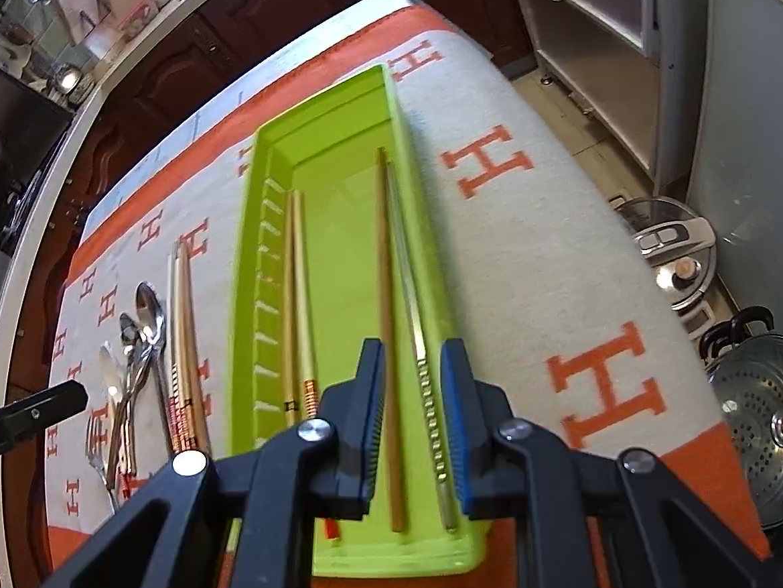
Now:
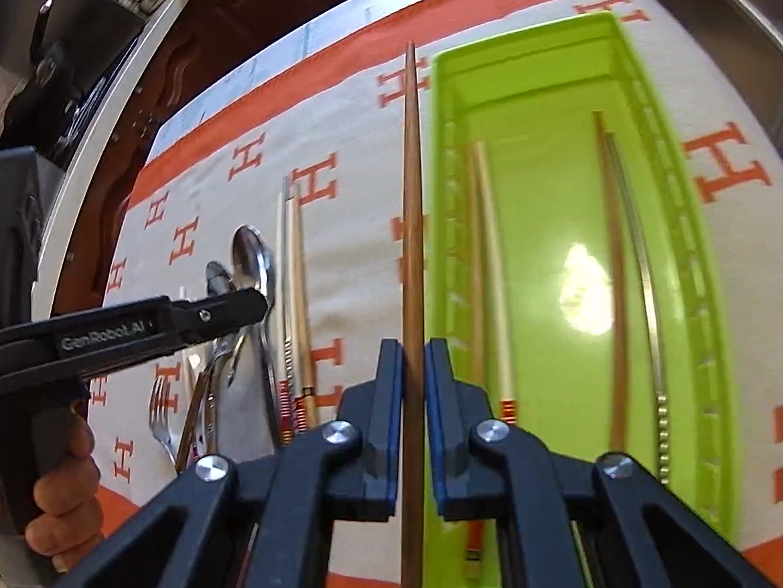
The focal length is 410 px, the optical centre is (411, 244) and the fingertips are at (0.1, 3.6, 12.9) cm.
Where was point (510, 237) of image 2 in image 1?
[313, 260]
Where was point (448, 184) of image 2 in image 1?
[261, 226]
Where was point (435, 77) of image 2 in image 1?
[254, 146]
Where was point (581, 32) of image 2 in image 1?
[363, 85]
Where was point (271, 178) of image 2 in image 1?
[165, 245]
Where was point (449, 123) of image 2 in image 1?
[267, 180]
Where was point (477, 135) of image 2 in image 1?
[295, 185]
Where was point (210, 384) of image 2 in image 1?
[127, 411]
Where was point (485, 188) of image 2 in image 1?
[297, 225]
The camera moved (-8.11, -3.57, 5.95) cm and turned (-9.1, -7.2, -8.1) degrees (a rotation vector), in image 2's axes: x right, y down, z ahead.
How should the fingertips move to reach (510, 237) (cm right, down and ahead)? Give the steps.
Match in image 1: (313, 260)
Lens distortion: small
With the camera's turn undone = (313, 260) rotated by (9.1, 7.2, 8.1) degrees = (369, 185)
Shift in x = 369 − 510 = -141 px
Pixels from centre = 369 − 411 = -42 px
Depth = (focal length × move right − pixels from centre × move ahead) ÷ shift = (410 × (-8.11) − (-42) × 5.95) ÷ (-141) = (-3325.1 − (-249.9)) ÷ (-141) = -3075.2 ÷ (-141) = 21.8 cm
Right of the camera = (x − centre x) × depth ÷ focal length = (510 − 411) × 21.8 ÷ 410 = 5.3 cm
Down from the camera = (y − centre y) × depth ÷ focal length = (237 − 244) × 21.8 ÷ 410 = -0.4 cm
Offset = (right, down, depth) − fingertips = (5.3, -0.4, 21.8) − (0.1, 3.6, 12.9) = (5.2, -4.0, 8.9) cm
Between the fingers? no
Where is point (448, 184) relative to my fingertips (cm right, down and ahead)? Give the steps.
Match in image 1: (261, 226)
Lens distortion: too large to triangulate
Depth by eye ≈ 20.3 cm
Right of the camera = (x − centre x) × depth ÷ focal length = (448 − 411) × 20.3 ÷ 410 = 1.8 cm
Down from the camera = (y − centre y) × depth ÷ focal length = (184 − 244) × 20.3 ÷ 410 = -3.0 cm
Offset = (right, down, depth) − fingertips = (1.8, -3.0, 20.3) − (0.1, 3.6, 12.9) = (1.7, -6.6, 7.4) cm
Between the fingers? no
